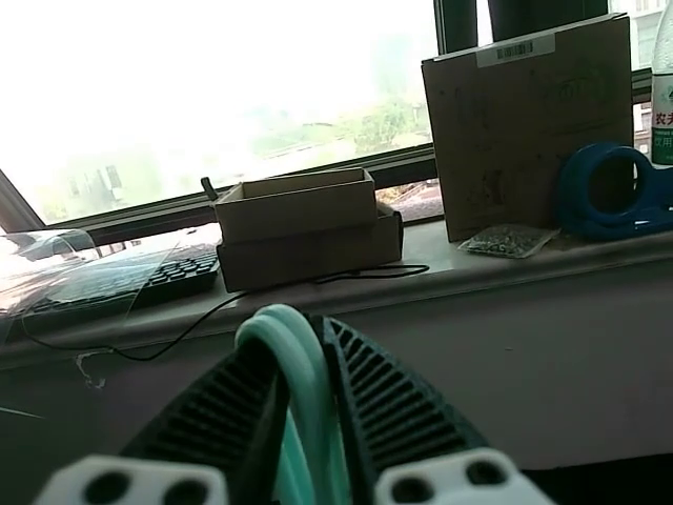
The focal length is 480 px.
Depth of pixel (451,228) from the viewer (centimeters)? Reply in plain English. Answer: From the viewpoint of this photo, pixel (451,228) is 50.0 cm away.
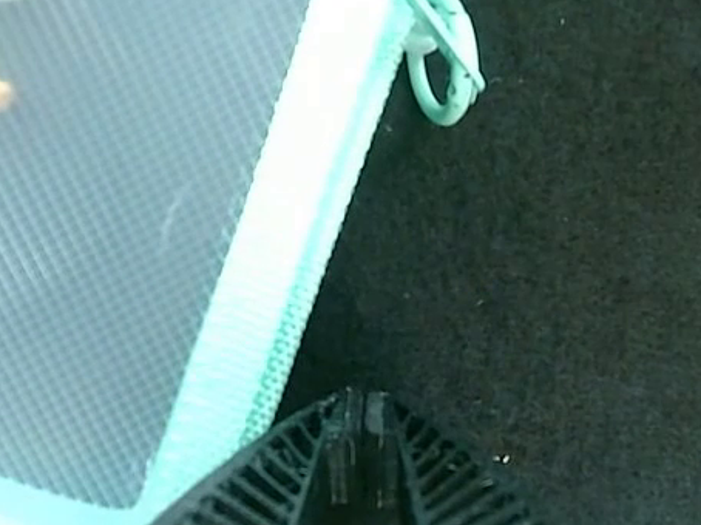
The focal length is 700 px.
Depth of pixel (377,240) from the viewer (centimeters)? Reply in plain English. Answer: From the viewpoint of this photo, pixel (377,240) is 14.5 cm away.
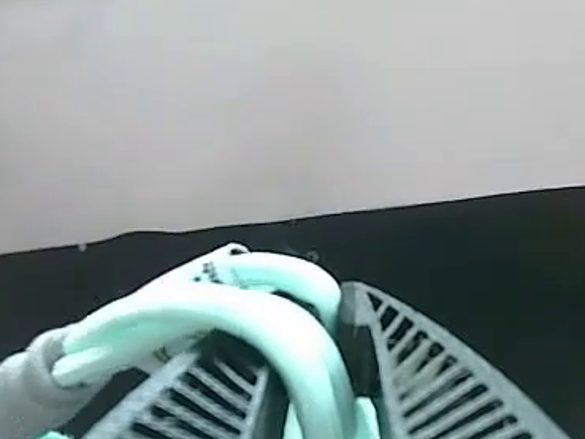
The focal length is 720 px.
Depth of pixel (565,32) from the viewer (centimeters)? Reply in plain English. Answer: From the viewpoint of this photo, pixel (565,32) is 37.1 cm away.
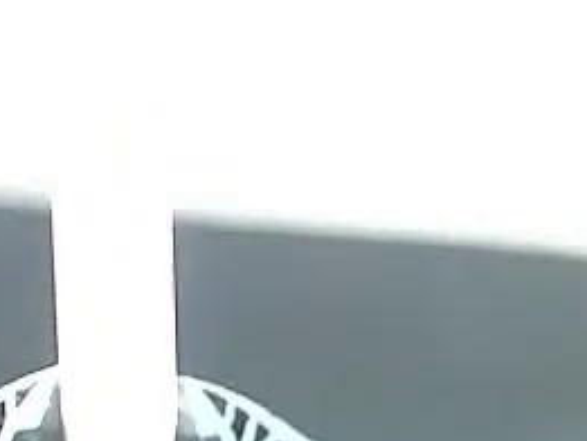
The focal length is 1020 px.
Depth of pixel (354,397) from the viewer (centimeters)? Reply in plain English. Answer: From the viewpoint of this photo, pixel (354,397) is 44.2 cm away.
